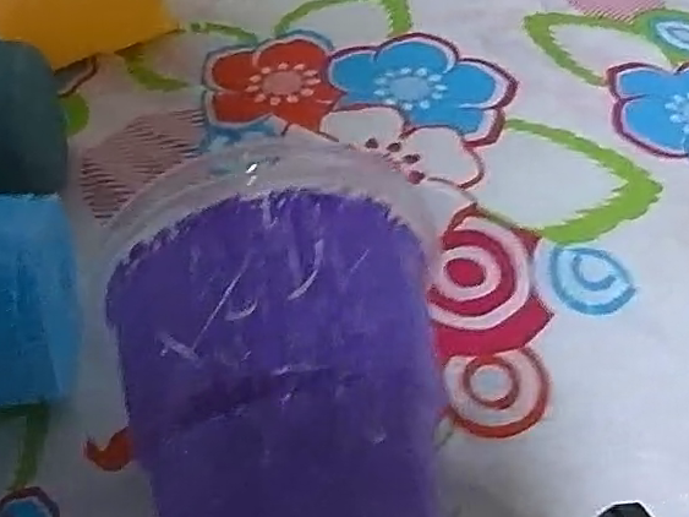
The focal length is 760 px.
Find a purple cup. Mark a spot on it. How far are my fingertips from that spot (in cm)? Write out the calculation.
Where the fingertips would meet: at (309, 511), depth: about 12.9 cm
Purple cup: at (264, 287), depth: about 12.8 cm
Forward = object depth - fingertip depth = 12.8 - 12.9 = -0.1 cm
Right of the fingertips: about -0.8 cm
Down from the fingertips: about -3.9 cm
Straight-line distance = sqrt(forward^2 + right^2 + down^2) = sqrt((-0.1)^2 + (-0.8)^2 + (-3.9)^2) = 4.0 cm
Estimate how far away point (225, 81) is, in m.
0.291
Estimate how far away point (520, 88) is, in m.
0.270
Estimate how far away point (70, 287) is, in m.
0.177
